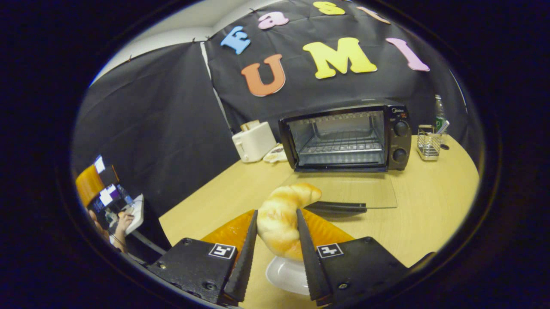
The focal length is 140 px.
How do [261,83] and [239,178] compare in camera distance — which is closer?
[239,178]

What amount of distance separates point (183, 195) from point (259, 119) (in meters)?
0.88

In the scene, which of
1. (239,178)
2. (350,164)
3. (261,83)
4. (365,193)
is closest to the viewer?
(365,193)

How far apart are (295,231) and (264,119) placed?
2.588 ft

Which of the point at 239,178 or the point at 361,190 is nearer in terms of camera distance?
the point at 361,190

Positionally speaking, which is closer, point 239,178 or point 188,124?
point 239,178

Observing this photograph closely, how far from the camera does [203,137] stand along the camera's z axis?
0.87 m

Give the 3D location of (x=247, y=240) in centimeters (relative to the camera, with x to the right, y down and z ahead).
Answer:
(-2.1, 6.7, 8.0)

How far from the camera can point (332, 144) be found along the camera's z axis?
496 mm

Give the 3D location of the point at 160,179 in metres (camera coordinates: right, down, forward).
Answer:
(-0.849, 0.181, 0.728)

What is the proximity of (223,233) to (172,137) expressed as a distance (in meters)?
1.08

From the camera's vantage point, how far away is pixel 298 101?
0.71m

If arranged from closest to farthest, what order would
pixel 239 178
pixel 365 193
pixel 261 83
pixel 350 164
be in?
pixel 365 193, pixel 350 164, pixel 239 178, pixel 261 83

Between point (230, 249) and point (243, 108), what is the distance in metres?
0.88

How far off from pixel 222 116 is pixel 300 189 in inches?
33.92

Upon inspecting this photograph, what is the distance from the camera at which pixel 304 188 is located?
173 millimetres

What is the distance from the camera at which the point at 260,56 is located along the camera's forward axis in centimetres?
63.6

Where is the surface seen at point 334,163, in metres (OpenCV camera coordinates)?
(0.185, 0.020, 0.405)

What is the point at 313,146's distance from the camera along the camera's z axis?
0.51 m

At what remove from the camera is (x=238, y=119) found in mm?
851

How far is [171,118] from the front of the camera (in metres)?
0.78

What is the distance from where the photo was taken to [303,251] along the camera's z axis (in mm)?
77

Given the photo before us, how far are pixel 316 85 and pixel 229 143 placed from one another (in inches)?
27.10
